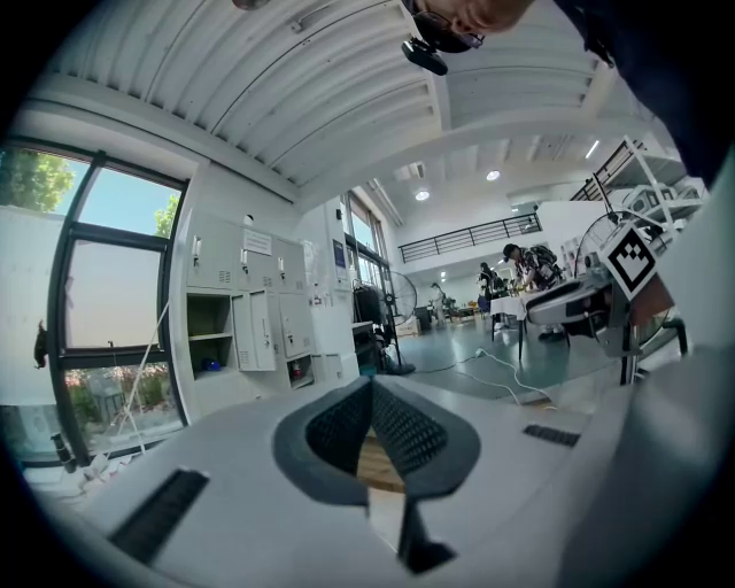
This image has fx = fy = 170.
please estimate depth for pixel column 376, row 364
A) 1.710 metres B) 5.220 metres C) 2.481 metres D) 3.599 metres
C)
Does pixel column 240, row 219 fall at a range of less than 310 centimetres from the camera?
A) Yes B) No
A)
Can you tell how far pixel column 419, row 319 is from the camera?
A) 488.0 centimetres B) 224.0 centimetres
A)
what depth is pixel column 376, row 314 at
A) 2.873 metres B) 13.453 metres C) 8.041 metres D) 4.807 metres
A)
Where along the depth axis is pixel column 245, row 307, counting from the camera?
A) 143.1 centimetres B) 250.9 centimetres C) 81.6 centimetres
C)
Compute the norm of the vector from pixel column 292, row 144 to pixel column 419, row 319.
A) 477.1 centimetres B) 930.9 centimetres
A)
